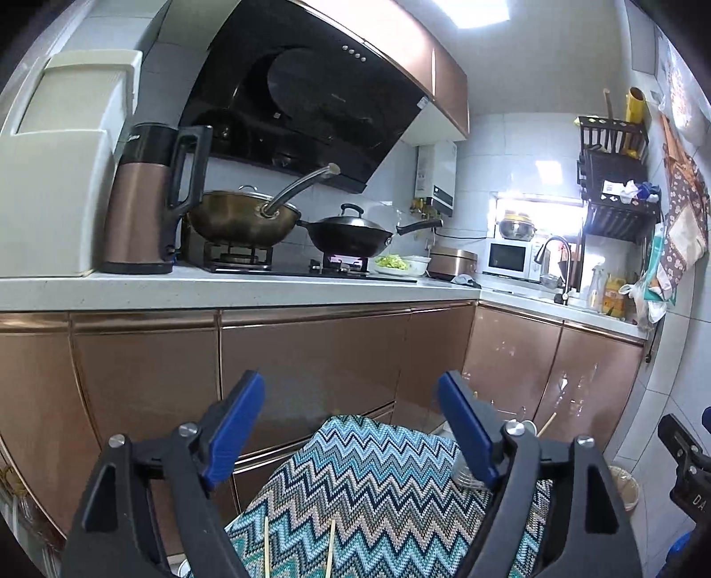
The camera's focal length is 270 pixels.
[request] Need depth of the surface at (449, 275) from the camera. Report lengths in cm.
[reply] 158.3cm.
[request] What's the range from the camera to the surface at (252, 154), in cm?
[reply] 84.0cm.
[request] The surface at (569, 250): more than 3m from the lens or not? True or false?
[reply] False.
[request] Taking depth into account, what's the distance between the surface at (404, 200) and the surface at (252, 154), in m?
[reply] 1.018m.
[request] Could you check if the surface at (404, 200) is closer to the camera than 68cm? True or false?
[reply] False.
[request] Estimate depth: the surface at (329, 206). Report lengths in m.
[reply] 1.218m.
